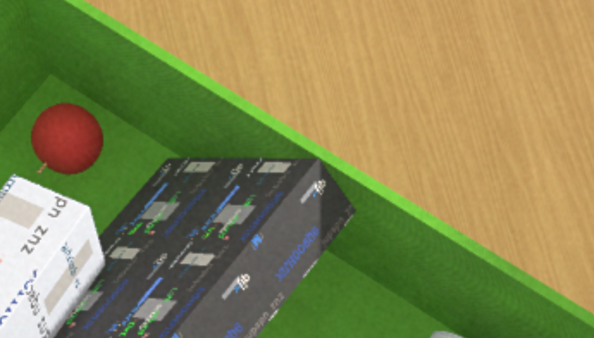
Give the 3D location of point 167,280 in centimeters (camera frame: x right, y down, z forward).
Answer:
(-9.2, 7.9, 121.5)

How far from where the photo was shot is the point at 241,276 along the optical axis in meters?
1.19

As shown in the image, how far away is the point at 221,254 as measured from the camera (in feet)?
3.94

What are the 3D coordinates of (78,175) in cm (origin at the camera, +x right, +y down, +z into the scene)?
(-18.2, 0.5, 141.7)

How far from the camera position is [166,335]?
1155mm

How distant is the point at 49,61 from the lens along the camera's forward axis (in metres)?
1.44

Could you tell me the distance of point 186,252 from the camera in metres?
1.23

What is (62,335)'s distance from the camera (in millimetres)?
1241

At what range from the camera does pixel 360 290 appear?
4.474 feet

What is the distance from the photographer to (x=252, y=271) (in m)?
1.19

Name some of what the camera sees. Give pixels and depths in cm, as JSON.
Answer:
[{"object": "box", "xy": [9, 285], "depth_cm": 117.8}]
